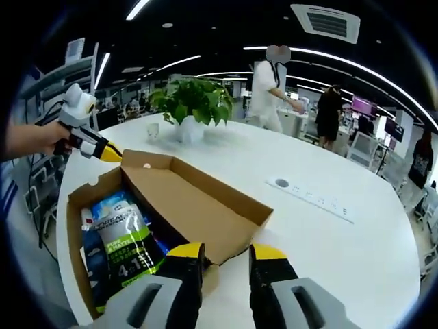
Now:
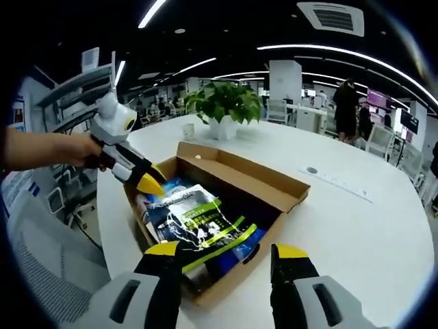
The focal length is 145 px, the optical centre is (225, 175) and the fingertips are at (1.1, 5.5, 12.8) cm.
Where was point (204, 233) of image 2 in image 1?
[125, 271]
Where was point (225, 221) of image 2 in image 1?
[147, 260]
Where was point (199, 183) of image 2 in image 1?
[137, 202]
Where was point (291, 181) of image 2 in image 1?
[250, 203]
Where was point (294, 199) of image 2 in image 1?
[250, 227]
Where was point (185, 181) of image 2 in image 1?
[128, 196]
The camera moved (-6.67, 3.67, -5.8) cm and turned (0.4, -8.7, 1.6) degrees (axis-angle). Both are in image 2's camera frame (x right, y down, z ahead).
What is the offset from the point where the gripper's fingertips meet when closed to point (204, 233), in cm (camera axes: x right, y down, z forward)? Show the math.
Same point in image 1: (125, 271)
Lens distortion: too large to triangulate
Estimated depth ≈ 18.4 cm
Right of the camera ≈ -2.8 cm
Down from the camera ≈ 7.7 cm
Offset = (right, down, depth) - fingertips = (-2.8, 7.7, 18.4) - (1.1, 5.5, 12.8) = (-3.9, 2.2, 5.6) cm
Between the fingers? no
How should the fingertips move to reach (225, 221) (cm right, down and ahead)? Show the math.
Same point in image 1: (147, 260)
Lens distortion: too large to triangulate
Estimated depth ≈ 20.2 cm
Right of the camera ≈ 0.0 cm
Down from the camera ≈ 6.6 cm
Offset = (right, down, depth) - fingertips = (0.0, 6.6, 20.2) - (1.1, 5.5, 12.8) = (-1.1, 1.1, 7.4) cm
Between the fingers? no
